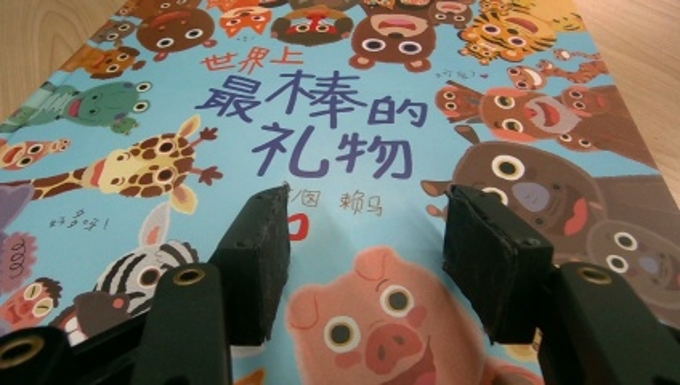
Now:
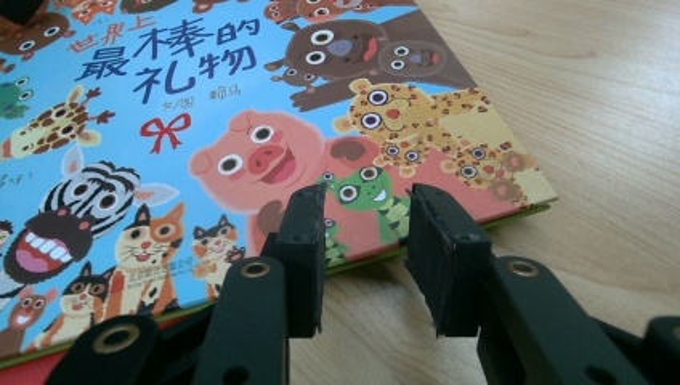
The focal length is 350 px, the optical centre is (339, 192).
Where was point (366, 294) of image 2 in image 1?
out of view
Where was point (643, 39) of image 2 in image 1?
out of view
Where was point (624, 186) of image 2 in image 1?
out of view
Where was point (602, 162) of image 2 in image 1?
out of view
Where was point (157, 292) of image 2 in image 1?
out of view
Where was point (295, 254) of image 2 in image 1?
on the gripper
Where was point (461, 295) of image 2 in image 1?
on the gripper
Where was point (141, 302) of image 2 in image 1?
out of view
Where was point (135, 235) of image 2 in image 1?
out of view
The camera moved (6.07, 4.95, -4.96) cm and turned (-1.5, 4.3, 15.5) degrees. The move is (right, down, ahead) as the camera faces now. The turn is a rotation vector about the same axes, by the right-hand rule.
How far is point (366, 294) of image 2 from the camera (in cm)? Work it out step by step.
Same point in image 1: out of view, so can't triangulate
Estimated depth ~ 12.9 cm
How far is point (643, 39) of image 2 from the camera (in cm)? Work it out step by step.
Same point in image 1: out of view, so can't triangulate
Estimated depth ~ 18.0 cm
